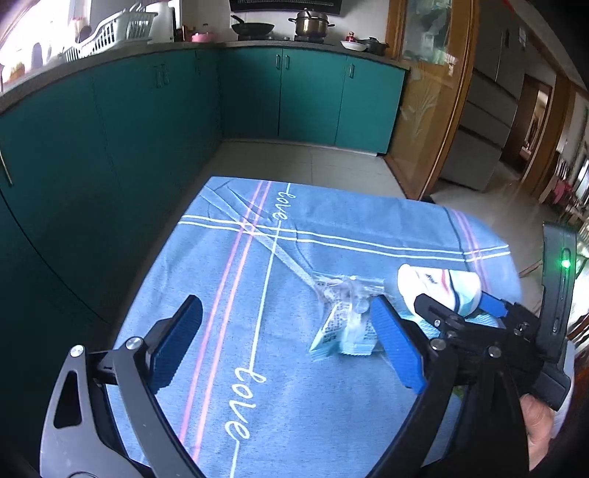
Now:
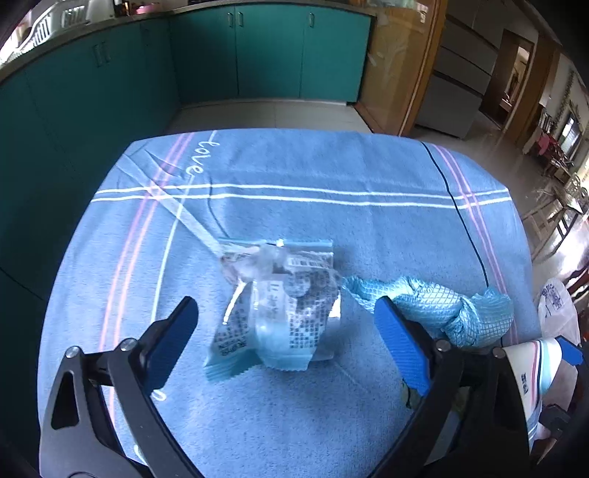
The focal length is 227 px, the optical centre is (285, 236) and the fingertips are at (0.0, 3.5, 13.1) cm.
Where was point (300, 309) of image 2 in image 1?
[362, 321]
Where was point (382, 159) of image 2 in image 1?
[414, 222]
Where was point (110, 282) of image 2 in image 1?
[214, 293]
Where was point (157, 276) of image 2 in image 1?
[261, 292]
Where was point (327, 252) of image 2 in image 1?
[380, 286]
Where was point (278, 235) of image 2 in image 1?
[347, 272]
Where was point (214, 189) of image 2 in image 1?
[299, 234]
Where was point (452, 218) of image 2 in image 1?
[461, 269]
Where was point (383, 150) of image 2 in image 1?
[415, 215]
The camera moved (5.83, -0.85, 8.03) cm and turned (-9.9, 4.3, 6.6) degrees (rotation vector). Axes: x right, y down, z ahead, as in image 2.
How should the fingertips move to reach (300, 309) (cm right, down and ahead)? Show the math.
In image 1: (362, 321)
Lens distortion: too large to triangulate
Depth by eye ≈ 10.8 cm
Right of the camera ≈ 0.8 cm
Down from the camera ≈ 3.6 cm
From the fingertips = (right, down, depth) - fingertips = (0.8, 3.6, 10.8) - (0.0, 3.5, 13.1) = (0.8, 0.1, -2.3) cm
Between the fingers? yes
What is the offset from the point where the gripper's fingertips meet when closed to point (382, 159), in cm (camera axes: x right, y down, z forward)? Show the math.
In image 1: (414, 222)
Lens distortion: too large to triangulate
Depth by eye ≈ 24.2 cm
Right of the camera ≈ 11.6 cm
Down from the camera ≈ -9.3 cm
From the fingertips = (right, down, depth) - fingertips = (11.6, -9.3, 24.2) - (0.0, 3.5, 13.1) = (11.6, -12.8, 11.1) cm
Between the fingers? no
